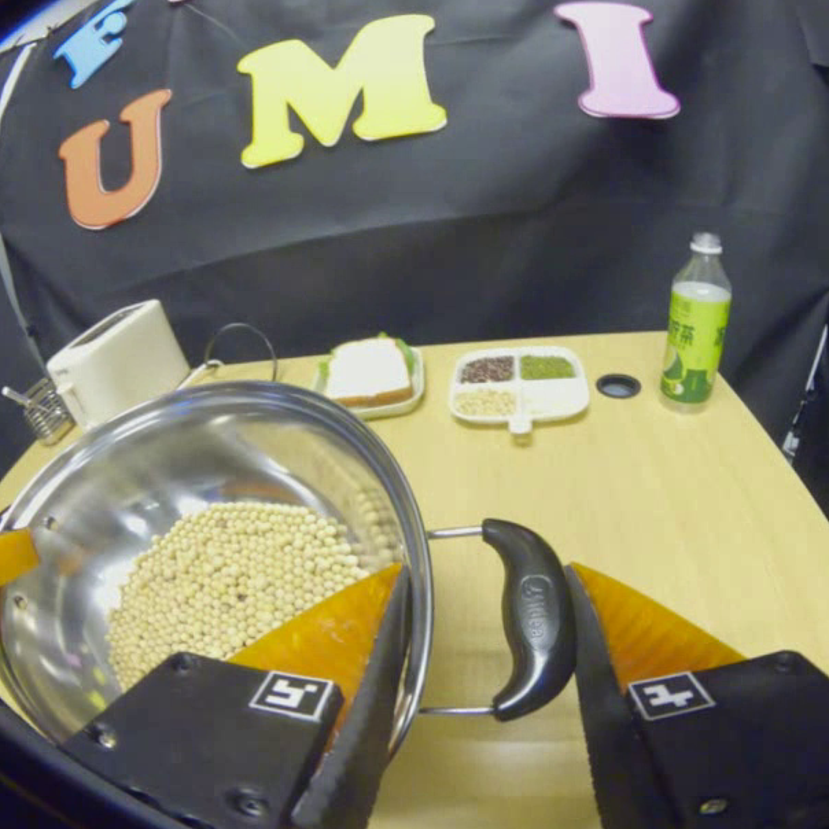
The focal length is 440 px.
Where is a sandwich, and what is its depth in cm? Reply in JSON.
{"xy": [364, 374], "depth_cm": 54.0}
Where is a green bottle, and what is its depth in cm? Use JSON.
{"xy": [700, 284], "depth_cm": 38.1}
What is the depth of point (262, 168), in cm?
59.8
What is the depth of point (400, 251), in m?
0.695
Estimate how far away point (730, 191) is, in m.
0.598
